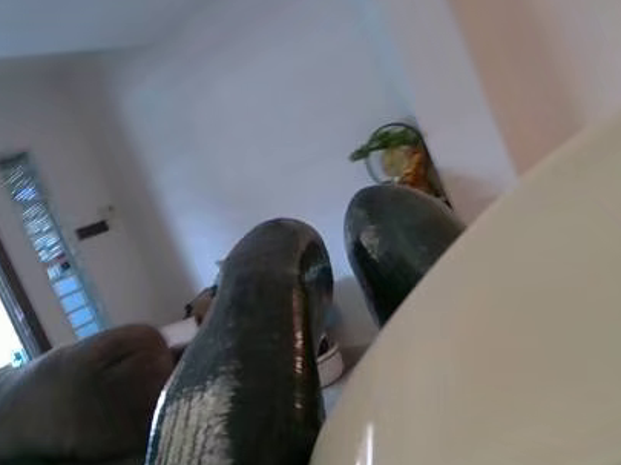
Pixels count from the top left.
(1) How much distance separates the camera from point (517, 336)? Answer in mm.
Solution: 69 millimetres.
(2) How far apart are point (508, 273) and point (545, 428) in real space, point to point? Answer in mm.
Solution: 22 millimetres.
(3) i need the depth for point (385, 456)
Answer in mm.
Solution: 72 millimetres.
(4) How far away from the viewer does point (603, 261) sit? Answer in mm.
Solution: 69 millimetres.
(5) From the camera's point of view, which is nearer: point (497, 255) or point (545, 428)?
Solution: Point (545, 428).
